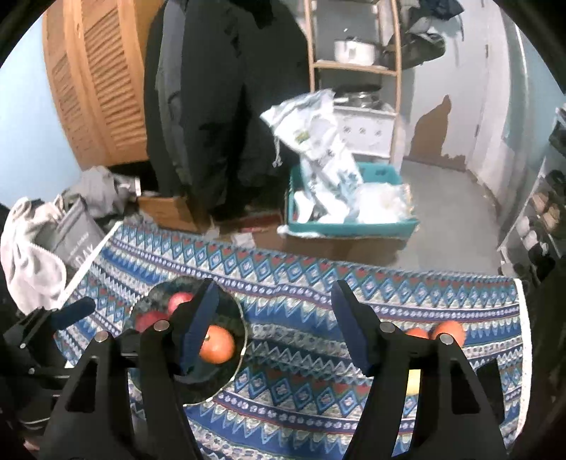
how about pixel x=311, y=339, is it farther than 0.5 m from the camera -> no
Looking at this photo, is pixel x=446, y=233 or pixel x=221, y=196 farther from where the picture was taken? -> pixel x=446, y=233
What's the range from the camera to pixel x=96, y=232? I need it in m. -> approx. 0.567 m
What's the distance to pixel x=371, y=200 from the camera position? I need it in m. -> approx. 0.530 m
